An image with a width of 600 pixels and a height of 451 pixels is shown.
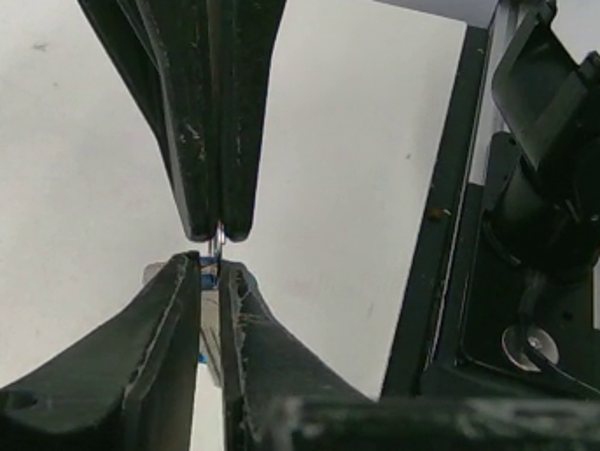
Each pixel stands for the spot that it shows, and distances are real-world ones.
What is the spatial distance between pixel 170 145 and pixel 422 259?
0.309m

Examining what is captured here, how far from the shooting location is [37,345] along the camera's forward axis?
1.163ft

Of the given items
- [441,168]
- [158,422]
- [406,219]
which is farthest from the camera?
[441,168]

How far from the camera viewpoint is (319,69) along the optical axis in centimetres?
54.5

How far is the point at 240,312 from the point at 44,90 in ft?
1.432

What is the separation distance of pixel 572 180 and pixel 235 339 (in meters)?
0.281

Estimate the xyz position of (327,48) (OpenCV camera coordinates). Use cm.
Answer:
(2.2, -14.6, 56.6)

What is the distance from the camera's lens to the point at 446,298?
1.337 feet

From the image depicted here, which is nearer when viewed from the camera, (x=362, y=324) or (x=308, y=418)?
(x=308, y=418)

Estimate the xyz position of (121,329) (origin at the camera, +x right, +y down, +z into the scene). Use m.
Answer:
(-0.026, 0.015, 0.099)

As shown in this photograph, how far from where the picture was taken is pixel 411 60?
0.568 meters

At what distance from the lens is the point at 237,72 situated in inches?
5.16

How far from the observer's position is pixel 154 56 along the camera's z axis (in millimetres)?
142

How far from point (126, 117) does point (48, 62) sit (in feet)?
0.306

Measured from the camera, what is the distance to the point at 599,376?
0.385 metres

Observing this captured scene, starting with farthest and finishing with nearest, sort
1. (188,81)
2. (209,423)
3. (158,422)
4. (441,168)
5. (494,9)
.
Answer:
(494,9), (441,168), (209,423), (188,81), (158,422)

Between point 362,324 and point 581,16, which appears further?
point 362,324

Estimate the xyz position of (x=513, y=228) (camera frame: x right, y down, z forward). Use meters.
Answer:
(0.121, 0.001, 0.408)

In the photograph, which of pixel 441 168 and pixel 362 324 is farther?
pixel 441 168

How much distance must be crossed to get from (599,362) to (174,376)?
13.23 inches

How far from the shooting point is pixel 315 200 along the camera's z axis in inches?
17.73

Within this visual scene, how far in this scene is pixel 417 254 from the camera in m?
0.432

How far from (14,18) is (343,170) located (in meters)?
0.309
